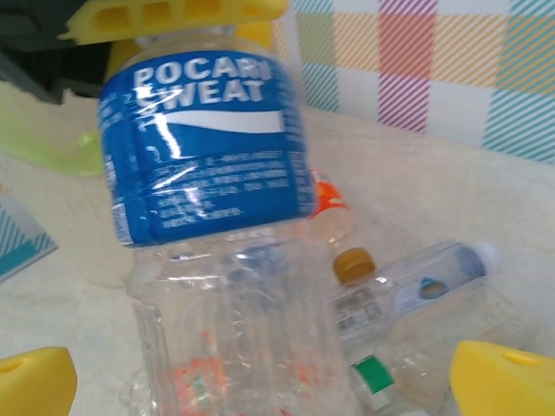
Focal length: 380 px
**What's the approach-axis offset to the blue-labelled bottle seen at (204, 153) from the fingertips?**
~0.02 metres.

**Is the blue-labelled bottle seen at (204, 153) on the left or right of the gripper as seen in the photo?**
Left.

**Up or down from the gripper's aim in the wrist cam: how far to the blue-labelled bottle seen at (204, 153)?**
Up 0.05 metres.

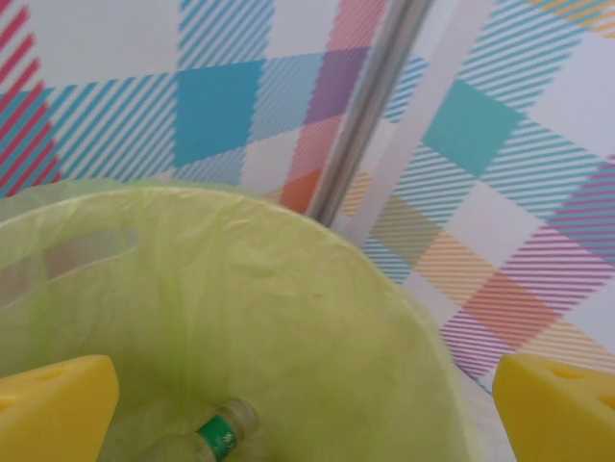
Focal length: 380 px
**What's the approach-axis offset to the green-banded bottle from the fingertips?**
~0.17 metres.

**Is the green-banded bottle on the left or right of the gripper as seen in the photo?**
Left.

**Up or down from the gripper's aim in the wrist cam: how far to the green-banded bottle?**
Down 0.27 metres.

